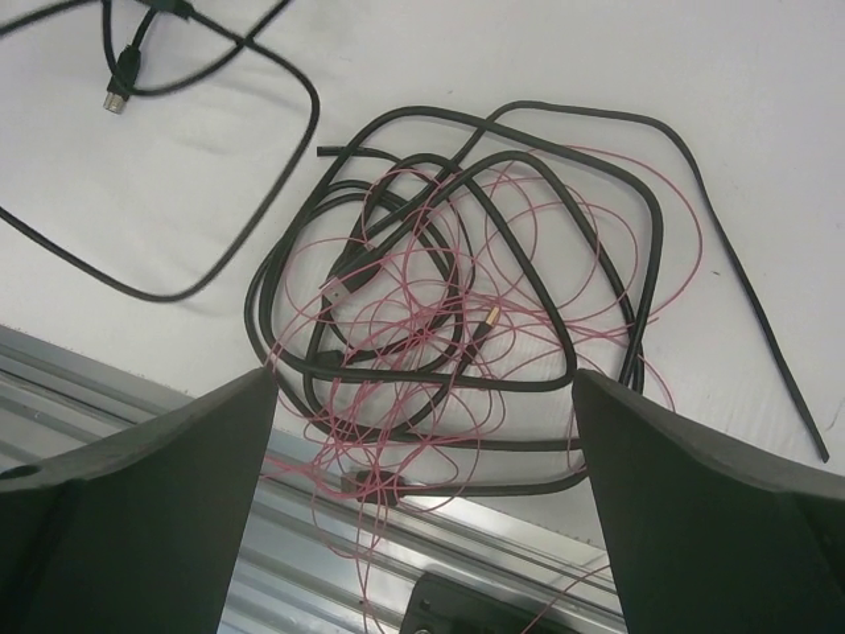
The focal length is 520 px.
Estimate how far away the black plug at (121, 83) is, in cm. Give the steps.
Actual size ≈ 5.3 cm
Opposite edges: (111, 111), (135, 46)
Size in the image = √((135 − 111)² + (111 − 46)²) = 69 px
Depth = focal length × actual size / size in the image = 520 × 5.3 / 69 = 39.9 cm
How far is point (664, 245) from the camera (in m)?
0.321
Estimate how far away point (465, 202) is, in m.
0.344
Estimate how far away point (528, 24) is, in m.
0.356
